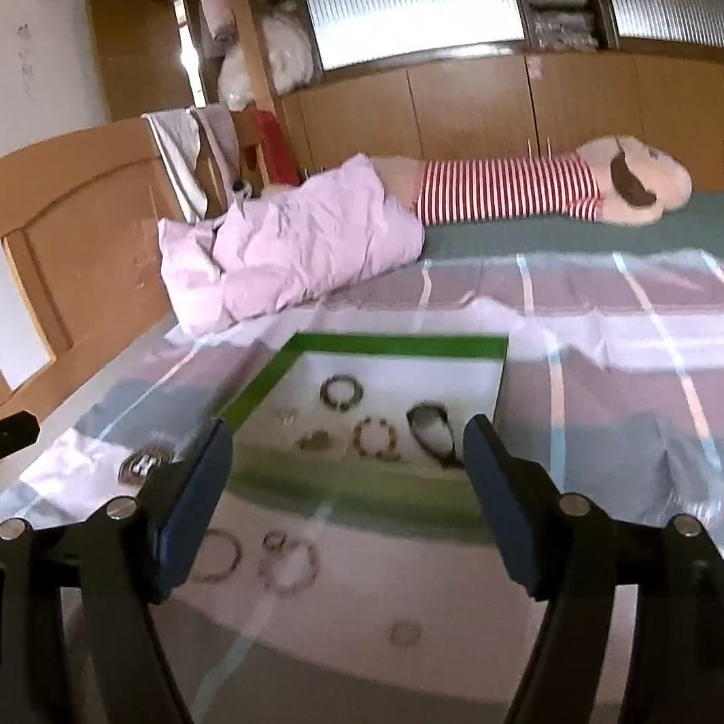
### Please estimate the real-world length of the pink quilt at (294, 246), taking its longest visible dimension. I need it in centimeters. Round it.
53 centimeters

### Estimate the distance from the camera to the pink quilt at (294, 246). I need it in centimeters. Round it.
80 centimeters

